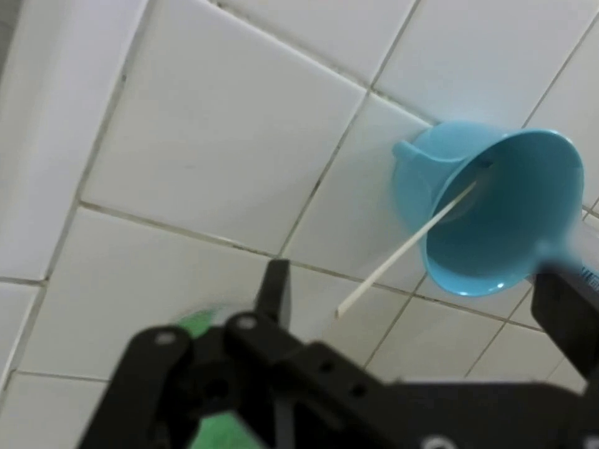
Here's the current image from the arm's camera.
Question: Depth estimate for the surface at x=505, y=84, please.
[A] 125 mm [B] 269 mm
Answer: B

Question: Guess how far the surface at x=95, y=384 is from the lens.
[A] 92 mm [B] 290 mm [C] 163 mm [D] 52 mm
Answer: B

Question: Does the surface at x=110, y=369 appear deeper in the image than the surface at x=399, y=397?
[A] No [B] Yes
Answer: B

